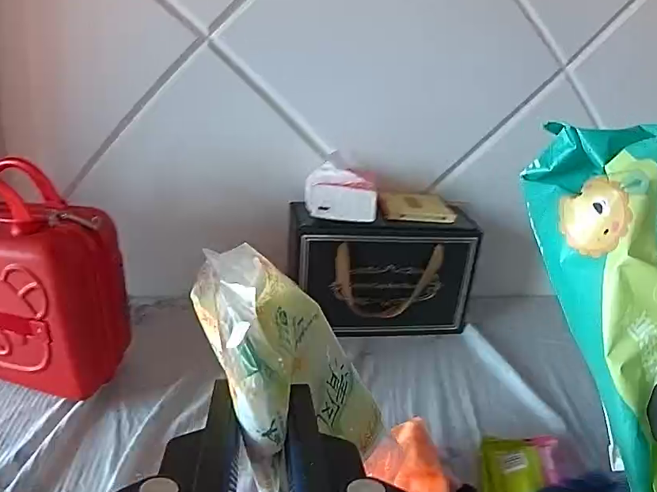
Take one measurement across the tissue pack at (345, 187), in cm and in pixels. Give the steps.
Physical size ≈ 9.6 cm
Edge pixels: (306, 185), (377, 189)
Size in the image = sqrt((377 - 306)^2 + (189 - 185)^2) = 71 px
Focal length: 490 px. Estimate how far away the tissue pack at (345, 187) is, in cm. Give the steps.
Depth = focal length * physical size / size in the image = 490 * 9.6 / 71 = 66.3 cm
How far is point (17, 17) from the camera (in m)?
0.632
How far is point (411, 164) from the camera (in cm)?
73.3
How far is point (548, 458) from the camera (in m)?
0.432
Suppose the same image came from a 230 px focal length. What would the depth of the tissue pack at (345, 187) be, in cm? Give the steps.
Depth = focal length * physical size / size in the image = 230 * 9.6 / 71 = 31.1 cm
